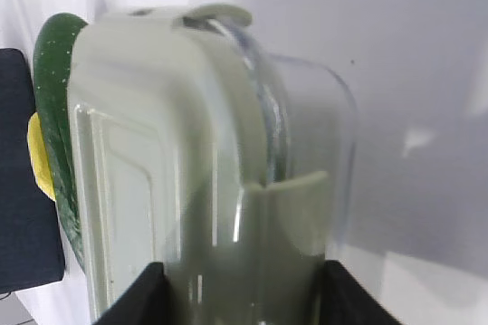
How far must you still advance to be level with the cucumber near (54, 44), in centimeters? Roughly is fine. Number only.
17
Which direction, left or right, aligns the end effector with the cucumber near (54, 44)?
left
